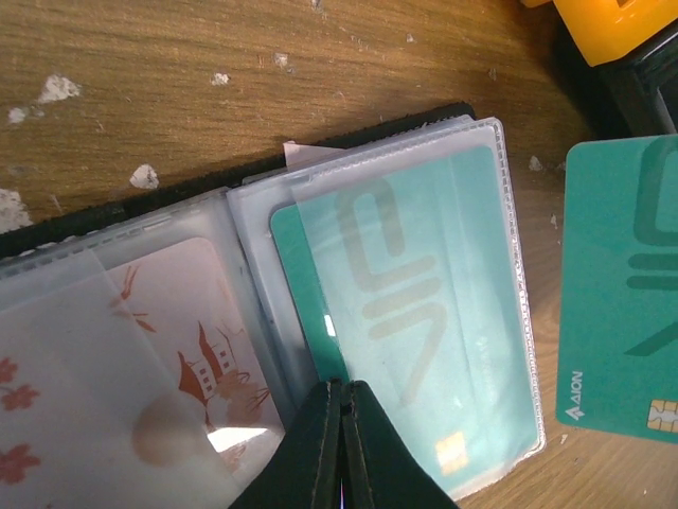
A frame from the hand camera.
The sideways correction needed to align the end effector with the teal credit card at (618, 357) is 7.3 cm to the right.
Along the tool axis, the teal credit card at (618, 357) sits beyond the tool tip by 1.5 cm.
